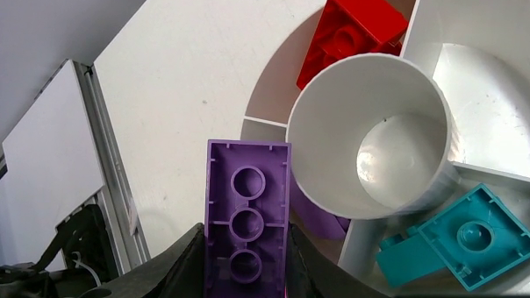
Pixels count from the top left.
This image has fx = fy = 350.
Question: What is the lateral distance, with direction, from the gripper tips to the purple brick at 248,173 (m)? Number only. Use signs: + is right.
Answer: 0.001

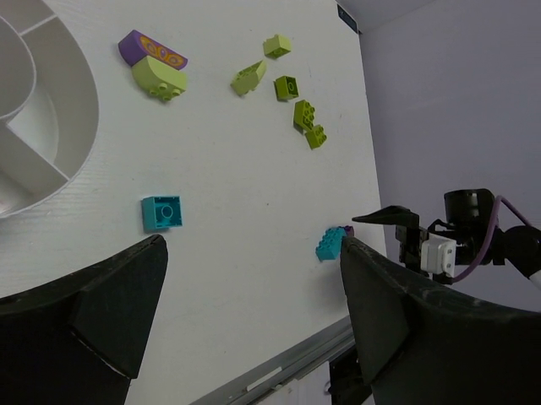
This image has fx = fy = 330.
Question: What is the lateral distance, with direction, from the gripper tips to the round white divided dish at 47,122 (m)? Number only. Use signs: + is right.
Answer: -0.157

